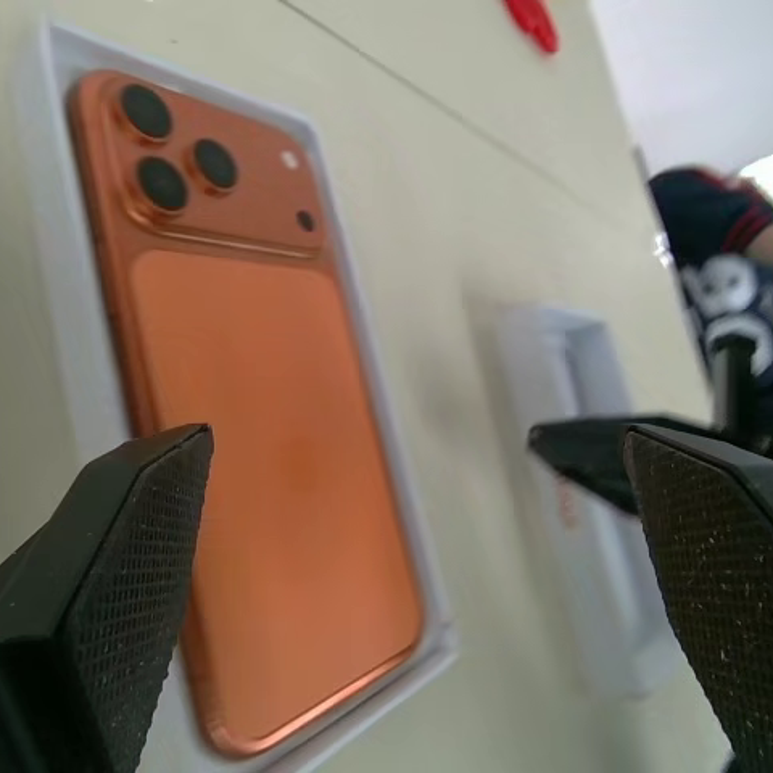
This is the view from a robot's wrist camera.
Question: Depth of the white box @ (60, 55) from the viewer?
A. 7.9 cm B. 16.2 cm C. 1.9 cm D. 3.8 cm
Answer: B

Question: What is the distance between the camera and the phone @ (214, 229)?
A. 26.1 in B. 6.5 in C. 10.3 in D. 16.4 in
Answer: B

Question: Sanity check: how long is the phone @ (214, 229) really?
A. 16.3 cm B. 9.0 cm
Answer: A

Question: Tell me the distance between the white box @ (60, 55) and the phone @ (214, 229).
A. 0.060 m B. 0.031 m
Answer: A

